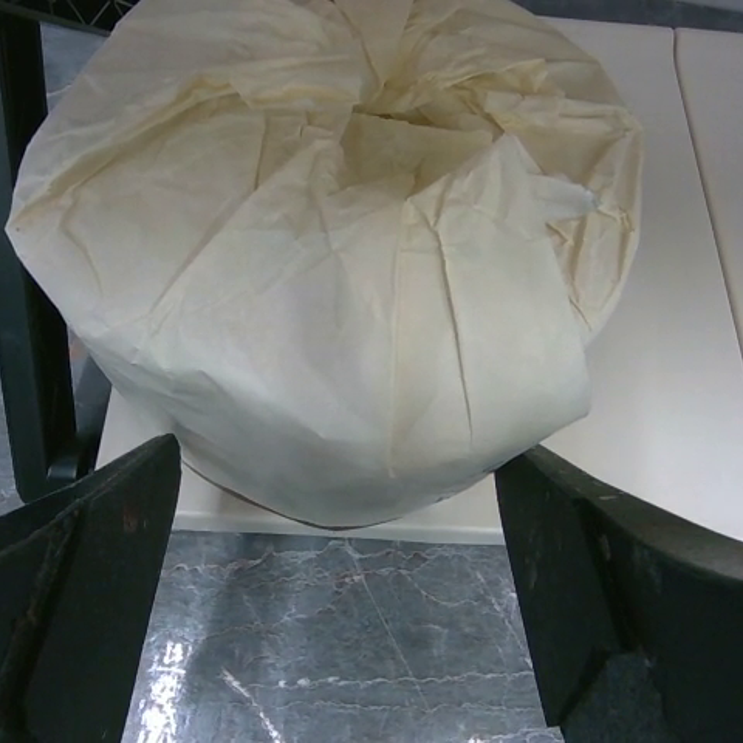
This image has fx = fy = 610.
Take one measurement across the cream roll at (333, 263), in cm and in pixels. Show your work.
Real span: about 10.4 cm
Opposite edges: (23, 263), (630, 263)
Span in the image = 630 - 23 = 607 px
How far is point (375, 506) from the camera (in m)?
0.12
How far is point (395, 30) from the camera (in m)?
0.12
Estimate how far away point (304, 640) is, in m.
0.20
